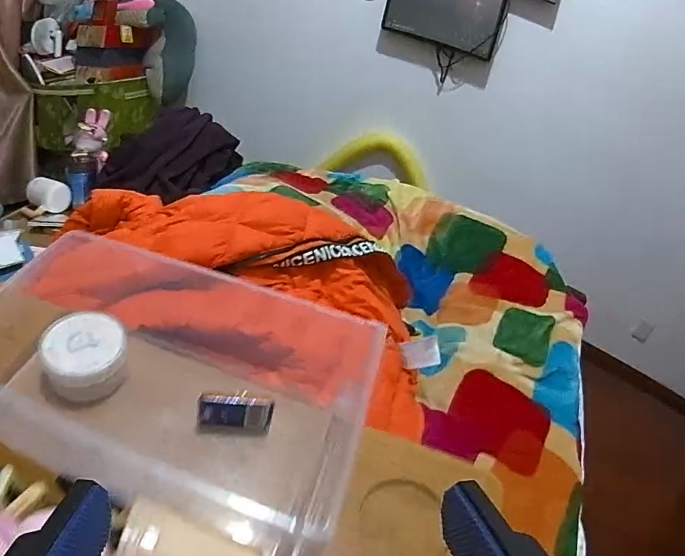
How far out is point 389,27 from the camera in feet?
4.865

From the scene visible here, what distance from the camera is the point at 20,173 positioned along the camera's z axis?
1634mm

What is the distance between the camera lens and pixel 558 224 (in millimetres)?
1679

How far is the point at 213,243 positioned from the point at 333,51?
58.05 inches

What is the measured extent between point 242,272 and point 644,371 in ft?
6.711

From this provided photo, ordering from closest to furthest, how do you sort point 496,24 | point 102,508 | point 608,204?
1. point 102,508
2. point 496,24
3. point 608,204

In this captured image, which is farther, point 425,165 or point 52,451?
point 425,165

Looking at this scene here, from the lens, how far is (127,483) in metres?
0.203

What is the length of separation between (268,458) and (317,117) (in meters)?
1.672

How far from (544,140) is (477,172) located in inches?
11.79

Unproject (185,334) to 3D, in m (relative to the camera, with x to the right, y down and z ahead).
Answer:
(-0.123, 0.043, 0.349)

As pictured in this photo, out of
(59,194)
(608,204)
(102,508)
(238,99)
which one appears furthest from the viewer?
(238,99)

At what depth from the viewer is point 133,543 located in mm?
160

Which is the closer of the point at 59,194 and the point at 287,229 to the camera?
the point at 287,229

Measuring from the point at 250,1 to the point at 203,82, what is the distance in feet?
1.366

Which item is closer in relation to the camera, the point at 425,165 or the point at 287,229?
the point at 287,229

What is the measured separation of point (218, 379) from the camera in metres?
0.335

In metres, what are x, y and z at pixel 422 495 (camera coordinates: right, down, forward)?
(0.061, 0.152, 0.302)

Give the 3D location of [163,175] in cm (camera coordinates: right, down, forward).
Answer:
(-39.6, -24.7, 99.1)

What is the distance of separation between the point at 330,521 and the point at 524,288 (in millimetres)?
718

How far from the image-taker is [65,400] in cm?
27.8

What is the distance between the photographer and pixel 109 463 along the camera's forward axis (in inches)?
7.68

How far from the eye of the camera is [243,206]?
0.479 meters
